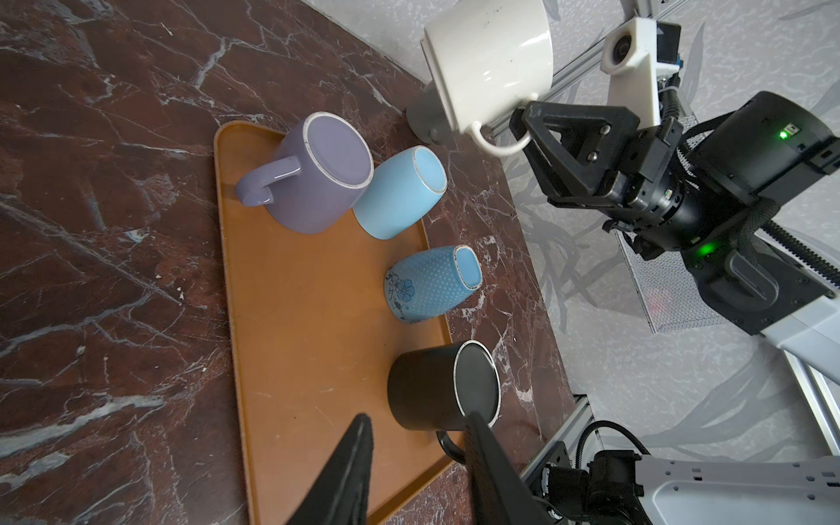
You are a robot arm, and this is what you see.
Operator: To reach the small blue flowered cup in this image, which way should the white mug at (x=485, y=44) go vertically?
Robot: down
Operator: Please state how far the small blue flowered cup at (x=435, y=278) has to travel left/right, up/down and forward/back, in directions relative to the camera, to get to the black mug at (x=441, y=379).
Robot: right: 0.1 in; down: 3.6 in; back: 1.6 in
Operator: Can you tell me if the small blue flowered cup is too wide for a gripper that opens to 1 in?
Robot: yes
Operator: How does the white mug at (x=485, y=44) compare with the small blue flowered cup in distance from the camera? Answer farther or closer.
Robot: closer
